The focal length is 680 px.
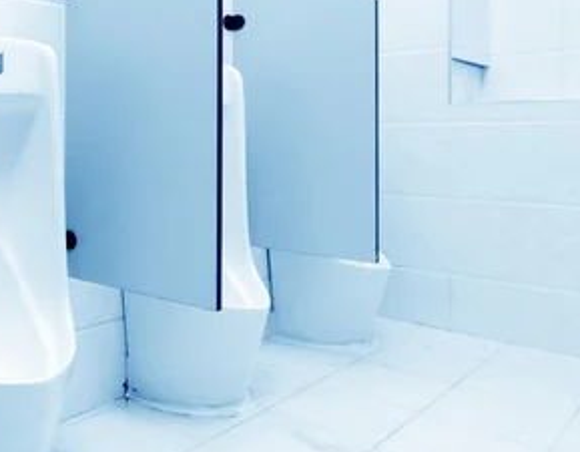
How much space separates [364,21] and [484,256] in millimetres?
1024

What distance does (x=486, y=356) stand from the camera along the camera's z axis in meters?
2.39

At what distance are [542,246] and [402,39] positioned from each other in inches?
35.3

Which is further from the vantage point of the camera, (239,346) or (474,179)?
(474,179)

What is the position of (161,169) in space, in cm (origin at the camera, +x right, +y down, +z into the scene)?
(-28, -12, 145)

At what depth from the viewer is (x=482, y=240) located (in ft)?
8.42

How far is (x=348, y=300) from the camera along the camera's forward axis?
2.29 metres

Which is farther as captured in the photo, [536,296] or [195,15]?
[536,296]

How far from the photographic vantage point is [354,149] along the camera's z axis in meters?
2.04

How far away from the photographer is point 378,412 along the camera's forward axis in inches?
73.2

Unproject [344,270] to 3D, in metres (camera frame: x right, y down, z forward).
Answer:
(0.16, 0.13, 2.25)

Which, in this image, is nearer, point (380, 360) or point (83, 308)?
point (83, 308)

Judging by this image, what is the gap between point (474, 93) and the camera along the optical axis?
283 centimetres

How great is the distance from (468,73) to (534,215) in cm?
65

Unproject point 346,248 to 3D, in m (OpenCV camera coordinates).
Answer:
(0.16, 0.06, 2.07)

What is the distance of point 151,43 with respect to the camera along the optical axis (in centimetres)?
142

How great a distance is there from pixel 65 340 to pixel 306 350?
1.14 m

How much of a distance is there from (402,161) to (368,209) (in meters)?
0.73

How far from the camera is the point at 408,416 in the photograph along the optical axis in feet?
6.07

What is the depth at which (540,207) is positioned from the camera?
2.45 metres

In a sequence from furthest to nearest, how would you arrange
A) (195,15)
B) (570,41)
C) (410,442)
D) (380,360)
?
(570,41) > (380,360) > (410,442) > (195,15)

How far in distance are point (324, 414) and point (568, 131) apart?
4.14ft

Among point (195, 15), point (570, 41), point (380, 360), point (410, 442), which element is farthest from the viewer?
point (570, 41)
